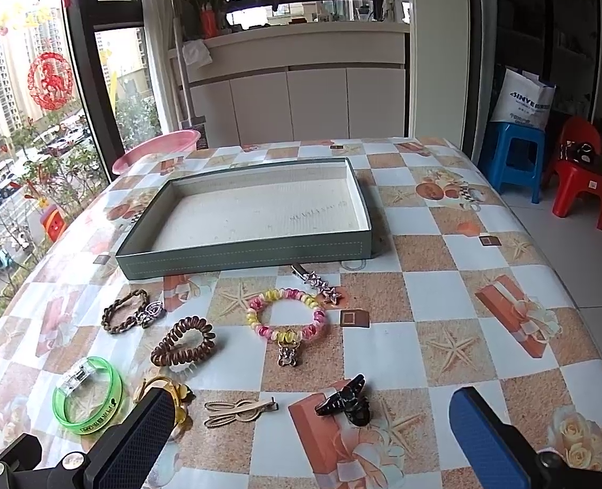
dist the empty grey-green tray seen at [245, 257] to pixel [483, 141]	158.0cm
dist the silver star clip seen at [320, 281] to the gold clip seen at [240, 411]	14.4cm
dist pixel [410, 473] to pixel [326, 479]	5.5cm
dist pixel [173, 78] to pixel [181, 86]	6.8cm
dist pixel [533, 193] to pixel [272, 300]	185.0cm
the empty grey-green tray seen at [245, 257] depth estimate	33.8cm
